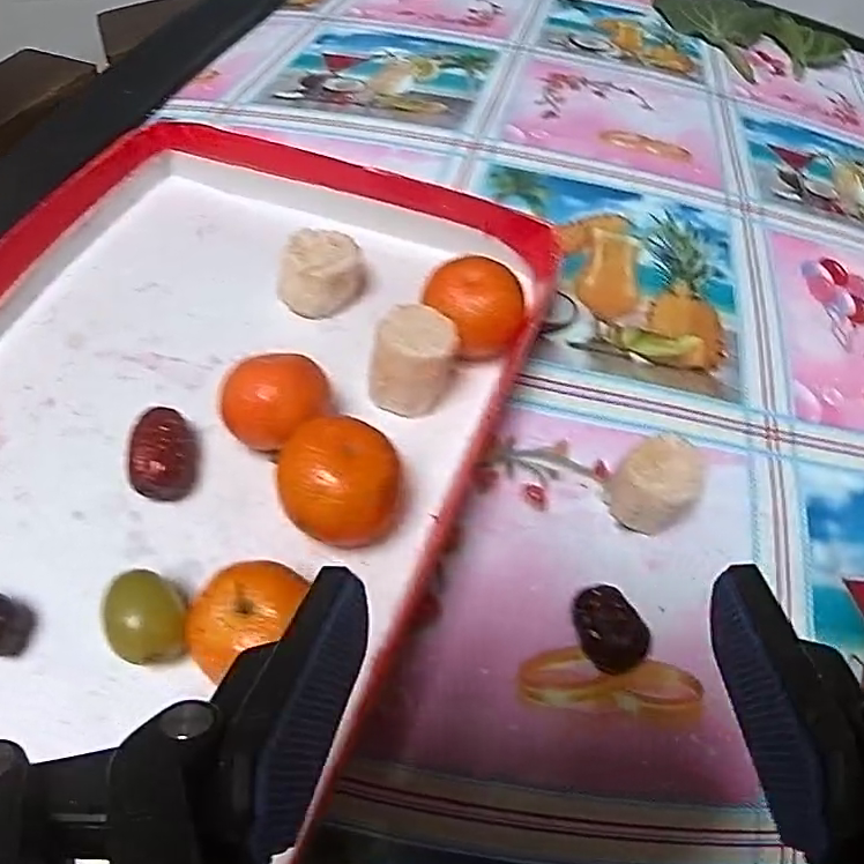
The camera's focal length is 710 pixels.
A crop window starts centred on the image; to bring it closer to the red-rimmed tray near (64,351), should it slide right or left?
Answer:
Left.
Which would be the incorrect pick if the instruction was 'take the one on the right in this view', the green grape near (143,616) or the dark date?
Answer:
The green grape.
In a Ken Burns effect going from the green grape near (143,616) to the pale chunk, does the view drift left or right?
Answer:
Right.
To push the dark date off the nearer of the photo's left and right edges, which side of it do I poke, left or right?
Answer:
Left.
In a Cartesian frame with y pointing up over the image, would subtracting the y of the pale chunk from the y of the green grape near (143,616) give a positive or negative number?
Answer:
Negative.
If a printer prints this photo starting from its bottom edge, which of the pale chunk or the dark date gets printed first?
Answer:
The dark date.
